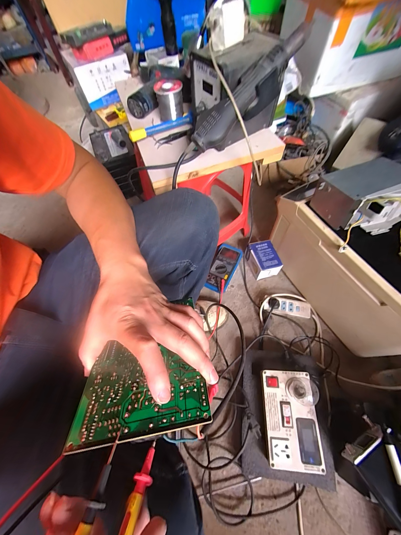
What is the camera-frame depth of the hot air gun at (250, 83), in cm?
32.2
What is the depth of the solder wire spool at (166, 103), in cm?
46.6
